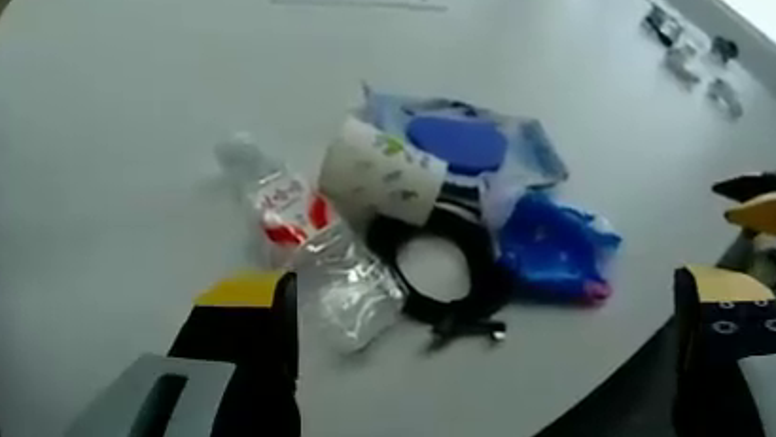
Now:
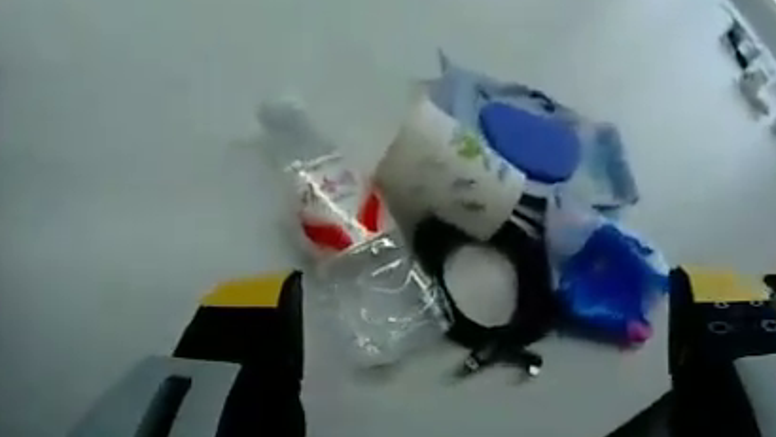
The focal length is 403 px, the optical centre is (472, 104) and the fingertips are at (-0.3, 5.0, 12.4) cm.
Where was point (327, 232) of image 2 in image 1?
[284, 232]
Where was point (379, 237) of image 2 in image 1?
[327, 231]
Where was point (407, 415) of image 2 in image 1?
[390, 392]
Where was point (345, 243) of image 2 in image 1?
[299, 239]
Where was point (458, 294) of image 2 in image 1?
[414, 278]
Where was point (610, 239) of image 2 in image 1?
[541, 207]
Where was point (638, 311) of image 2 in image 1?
[592, 271]
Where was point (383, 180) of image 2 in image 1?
[326, 187]
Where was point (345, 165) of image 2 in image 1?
[292, 176]
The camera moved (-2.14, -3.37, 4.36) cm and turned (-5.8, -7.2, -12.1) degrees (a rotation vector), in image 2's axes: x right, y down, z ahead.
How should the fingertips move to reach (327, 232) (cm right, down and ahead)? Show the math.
In image 1: (284, 232)
Lens distortion: large, but it mostly cancels out here
Corrected for the turn = (284, 232) rotated by (5.8, 7.2, 12.1) degrees = (329, 150)
Shift in y = 150 − 232 = -82 px
Pixels from centre = 150 − 104 = 46 px
Depth = (focal length × move down − pixels from centre × move ahead) / shift = (403 × (-3.37) − 46 × 4.36) / (-82) = (-1358.11 − 200.56) / (-82) = -1558.67 / (-82) = 19.0 cm
Right of the camera ≈ -7.5 cm
Down from the camera ≈ 6.6 cm
Offset = (right, down, depth) − fingertips = (-7.5, 6.6, 19.0) − (-0.3, 5.0, 12.4) = (-7.2, 1.6, 6.6) cm
Is that point where the fingertips would close? no
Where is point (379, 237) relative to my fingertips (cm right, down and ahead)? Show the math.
In image 1: (327, 231)
Lens distortion: large, but it mostly cancels out here
Corrected for the turn = (327, 231) rotated by (5.8, 7.2, 12.1) degrees = (367, 158)
Shift in y = 158 − 237 = -79 px
Pixels from centre = 158 − 104 = 54 px
Depth = (focal length × move down − pixels from centre × move ahead) / shift = (403 × (-3.37) − 54 × 4.36) / (-79) = (-1358.11 − 235.44) / (-79) = -1593.55 / (-79) = 20.2 cm
Right of the camera ≈ -5.0 cm
Down from the camera ≈ 7.1 cm
Offset = (right, down, depth) − fingertips = (-5.0, 7.1, 20.2) − (-0.3, 5.0, 12.4) = (-4.7, 2.1, 7.8) cm
Is that point where the fingertips would close? no
